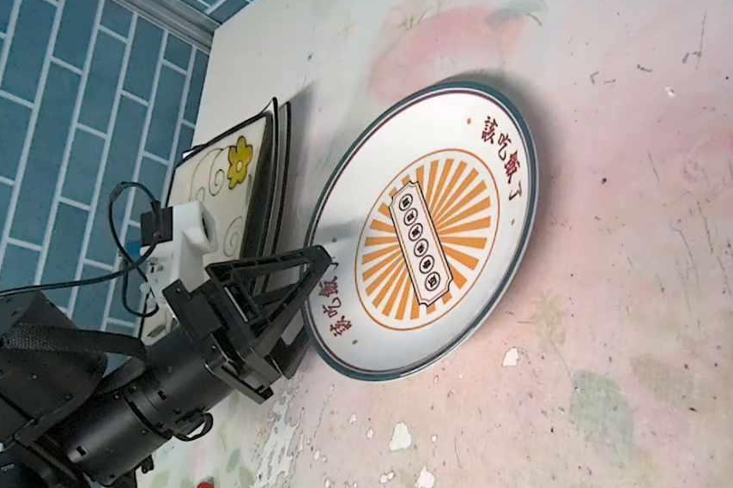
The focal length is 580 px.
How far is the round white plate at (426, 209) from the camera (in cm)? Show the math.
True size ≈ 20.3 cm
Opposite edges: (338, 368), (500, 95)
Size in pixels = sqrt((500 - 338)^2 + (368 - 95)^2) = 317 px
Depth = focal length * true size / size in pixels = 580 * 20.3 / 317 = 37.1 cm
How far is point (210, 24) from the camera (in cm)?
82.2
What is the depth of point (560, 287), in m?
0.330
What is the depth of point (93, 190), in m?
0.748
